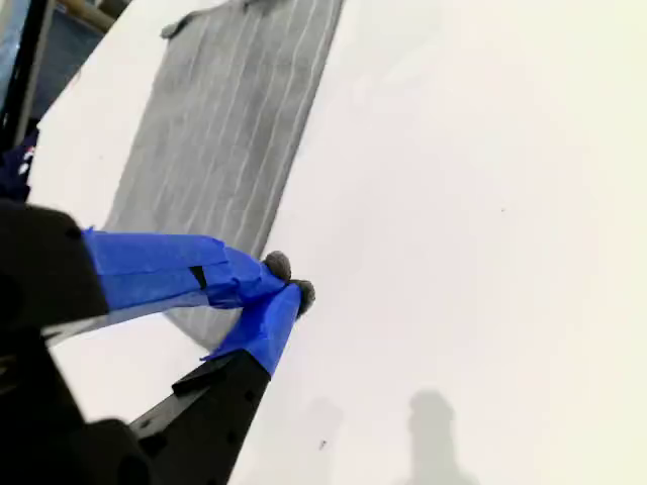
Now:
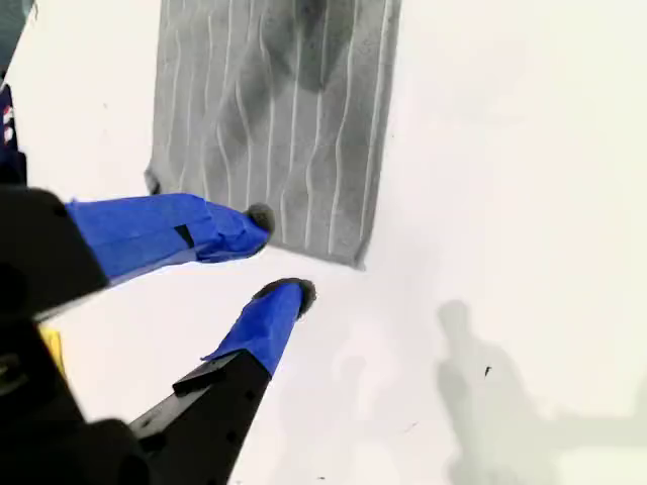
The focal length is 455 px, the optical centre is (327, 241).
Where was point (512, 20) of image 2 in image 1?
[382, 129]
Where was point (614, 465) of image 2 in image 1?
out of view
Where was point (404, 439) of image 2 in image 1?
out of view
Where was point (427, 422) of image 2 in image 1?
out of view
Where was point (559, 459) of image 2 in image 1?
out of view
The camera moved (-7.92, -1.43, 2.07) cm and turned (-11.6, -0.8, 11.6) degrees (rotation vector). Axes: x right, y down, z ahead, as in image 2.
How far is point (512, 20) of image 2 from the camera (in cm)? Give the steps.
In image 1: (382, 129)
Lens distortion: small
Corrected for the turn = (382, 129) rotated by (11.6, 0.8, -11.6) degrees = (358, 15)
Parallax in x = 358 - 512 = -154 px
Pixels from centre = 358 - 327 = 31 px
Depth = (focal length * move right - pixels from centre * move ahead) / parallax = (455 * (-7.92) - 31 * 2.07) / (-154) = (-3603.6 - 64.17) / (-154) = -3667.77 / (-154) = 23.8 cm
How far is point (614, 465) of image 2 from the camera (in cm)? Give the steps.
In image 1: out of view, so can't triangulate
Depth: about 22.8 cm
